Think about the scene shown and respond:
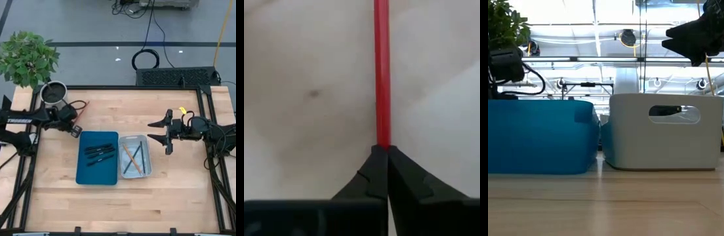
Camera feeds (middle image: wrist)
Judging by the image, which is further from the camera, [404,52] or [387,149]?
[404,52]

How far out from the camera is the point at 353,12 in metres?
0.13

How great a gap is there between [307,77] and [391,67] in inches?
1.95

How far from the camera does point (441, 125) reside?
123mm

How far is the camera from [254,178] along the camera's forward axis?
121 mm

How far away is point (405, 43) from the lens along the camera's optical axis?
12.6 centimetres

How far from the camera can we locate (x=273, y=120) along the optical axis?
123 mm

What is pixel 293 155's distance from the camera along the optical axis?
122 mm

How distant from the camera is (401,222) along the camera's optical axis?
0.08m

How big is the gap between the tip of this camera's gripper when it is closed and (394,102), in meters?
0.03

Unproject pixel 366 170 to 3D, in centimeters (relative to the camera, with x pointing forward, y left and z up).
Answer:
(7.7, -0.2, -1.9)

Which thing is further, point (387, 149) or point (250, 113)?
point (250, 113)

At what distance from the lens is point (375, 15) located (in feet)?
0.39

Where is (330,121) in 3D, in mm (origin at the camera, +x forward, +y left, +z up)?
(123, 18, -2)

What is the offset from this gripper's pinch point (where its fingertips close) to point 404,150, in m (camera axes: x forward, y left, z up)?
(0.013, -0.012, 0.001)

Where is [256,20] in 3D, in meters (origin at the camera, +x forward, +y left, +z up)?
(0.126, 0.062, 0.058)

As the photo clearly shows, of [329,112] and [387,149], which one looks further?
[329,112]

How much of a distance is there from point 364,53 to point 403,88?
0.102 feet

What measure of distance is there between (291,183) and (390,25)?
0.357ft

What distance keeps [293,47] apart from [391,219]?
0.373 ft

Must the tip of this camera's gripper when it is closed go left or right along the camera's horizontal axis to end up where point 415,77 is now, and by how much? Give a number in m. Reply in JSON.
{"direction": "right", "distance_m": 0.019}

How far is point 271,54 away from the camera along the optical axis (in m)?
0.12

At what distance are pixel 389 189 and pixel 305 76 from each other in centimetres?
7.9

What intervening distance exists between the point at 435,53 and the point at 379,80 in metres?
0.04

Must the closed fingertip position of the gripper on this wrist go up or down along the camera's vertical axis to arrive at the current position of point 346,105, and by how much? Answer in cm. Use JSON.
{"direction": "up", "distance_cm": 2.7}
